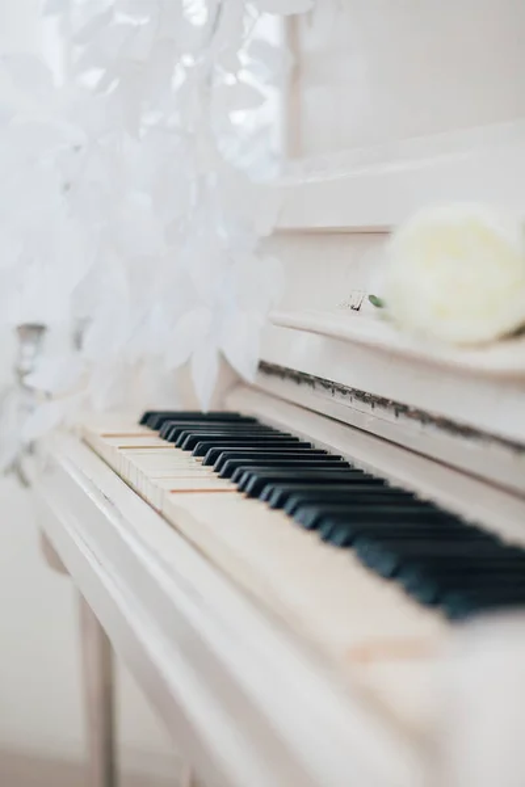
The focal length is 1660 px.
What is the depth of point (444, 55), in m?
1.16
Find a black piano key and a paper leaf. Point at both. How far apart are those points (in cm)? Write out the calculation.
Black piano key: at (428, 554), depth ~ 89.8 cm
Paper leaf: at (205, 373), depth ~ 140.4 cm
Gap across the image ~ 17.3 cm
Depth gap = 140.4 - 89.8 = 50.6 cm
Straight-line distance = sqrt(gap across the image**2 + depth gap**2) = sqrt(17.3**2 + 50.6**2) = 53.5 cm
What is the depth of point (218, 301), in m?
1.40
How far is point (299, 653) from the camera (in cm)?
84.9
